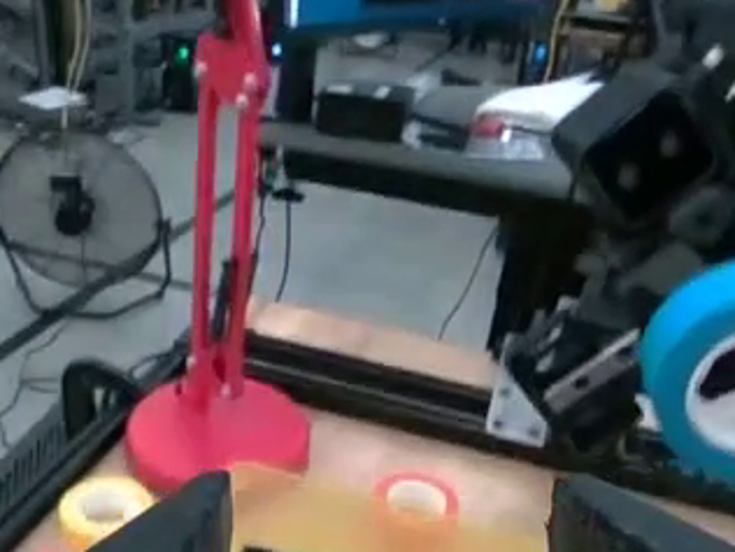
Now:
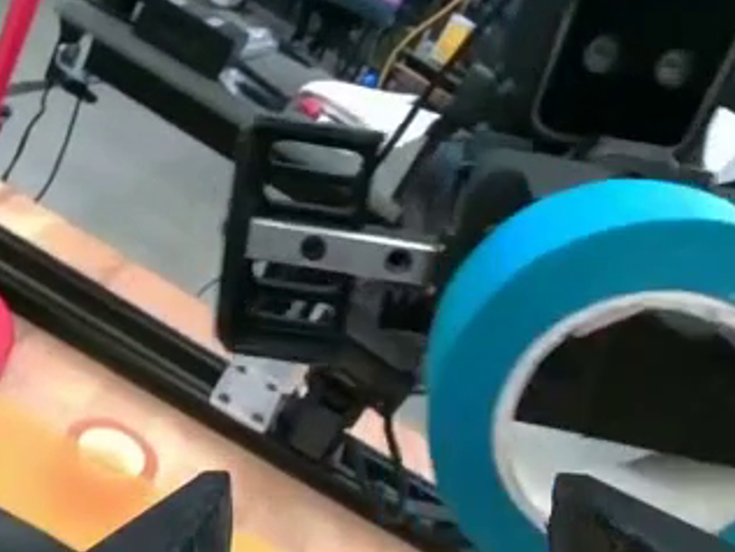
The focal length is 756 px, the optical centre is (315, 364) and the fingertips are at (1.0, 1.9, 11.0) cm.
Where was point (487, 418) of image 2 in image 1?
[683, 409]
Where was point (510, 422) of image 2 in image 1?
[698, 404]
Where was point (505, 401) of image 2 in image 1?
[690, 398]
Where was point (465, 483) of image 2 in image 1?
[687, 447]
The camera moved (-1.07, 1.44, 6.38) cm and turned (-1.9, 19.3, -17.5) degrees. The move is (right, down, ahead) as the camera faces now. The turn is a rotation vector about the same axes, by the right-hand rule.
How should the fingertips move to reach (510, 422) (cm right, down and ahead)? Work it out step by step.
In image 1: (698, 404)
Lens distortion: small
Without the rotation = (698, 404) rotated by (1.9, -19.3, 17.5) degrees = (396, 442)
Shift in x = 396 − 510 = -114 px
Pixels from centre = 396 − 315 = 81 px
Depth = (focal length × move right − pixels from centre × move ahead) / shift = (756 × (-1.07) − 81 × 6.38) / (-114) = (-808.92 − 516.78) / (-114) = -1325.7 / (-114) = 11.6 cm
Right of the camera = (x − centre x) × depth / focal length = (510 − 315) × 11.6 / 756 = 3.0 cm
Down from the camera = (y − centre y) × depth / focal length = (422 − 364) × 11.6 / 756 = 0.9 cm
Offset = (right, down, depth) − fingertips = (3.0, 0.9, 11.6) − (1.0, 1.9, 11.0) = (2.0, -1.0, 0.6) cm
Between the fingers? maybe
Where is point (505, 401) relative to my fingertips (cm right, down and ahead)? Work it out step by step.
In image 1: (690, 398)
Lens distortion: small
Without the rotation = (690, 398) rotated by (1.9, -19.3, 17.5) degrees = (391, 435)
Shift in x = 391 − 505 = -114 px
Pixels from centre = 391 − 315 = 76 px
Depth = (focal length × move right − pixels from centre × move ahead) / shift = (756 × (-1.07) − 76 × 6.38) / (-114) = (-808.92 − 484.88) / (-114) = -1293.8 / (-114) = 11.3 cm
Right of the camera = (x − centre x) × depth / focal length = (505 − 315) × 11.3 / 756 = 2.8 cm
Down from the camera = (y − centre y) × depth / focal length = (401 − 364) × 11.3 / 756 = 0.6 cm
Offset = (right, down, depth) − fingertips = (2.8, 0.6, 11.3) − (1.0, 1.9, 11.0) = (1.8, -1.3, 0.3) cm
Between the fingers? maybe
